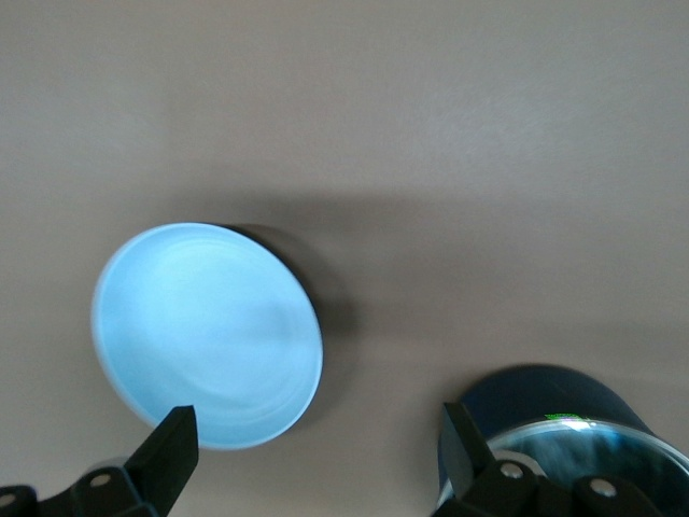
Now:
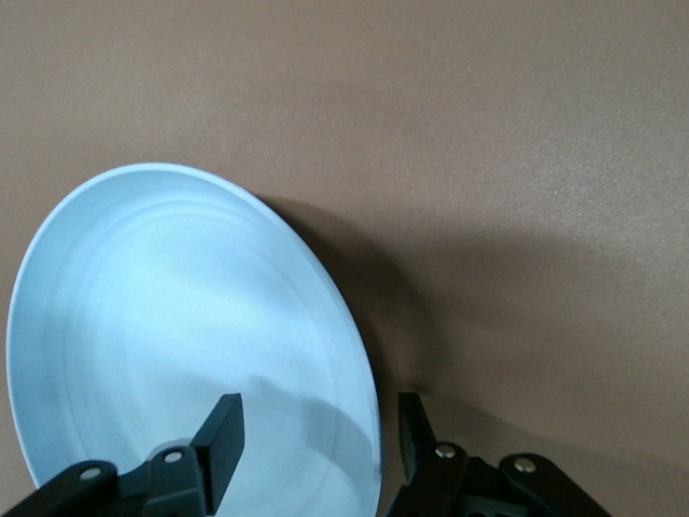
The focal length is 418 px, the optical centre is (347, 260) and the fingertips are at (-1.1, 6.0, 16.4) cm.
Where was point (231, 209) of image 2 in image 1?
[226, 239]
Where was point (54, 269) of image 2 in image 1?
[115, 305]
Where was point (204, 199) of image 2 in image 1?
[207, 235]
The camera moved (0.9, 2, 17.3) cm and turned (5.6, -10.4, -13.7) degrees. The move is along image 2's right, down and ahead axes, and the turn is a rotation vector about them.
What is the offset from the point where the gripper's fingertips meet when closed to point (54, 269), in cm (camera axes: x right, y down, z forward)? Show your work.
Match in image 1: (115, 305)
Lens distortion: small
With the camera's turn undone = (115, 305) rotated by (-5.6, 10.4, 13.7) degrees = (196, 297)
Shift in x = 196 − 54 = 142 px
Pixels from centre = 196 − 347 = -151 px
Depth = (focal length × move right − pixels from centre × move ahead) ÷ shift = (418 × 0.9 − (-151) × 17.3) ÷ 142 = (376.2 − (-2612.3)) ÷ 142 = 2988.5 ÷ 142 = 21.0 cm
Right of the camera ≈ -14.9 cm
Down from the camera ≈ 0.5 cm
Offset = (right, down, depth) − fingertips = (-14.9, 0.5, 21.0) − (-1.1, 6.0, 16.4) = (-13.8, -5.5, 4.6) cm
Would the fingertips close on that exact spot? no
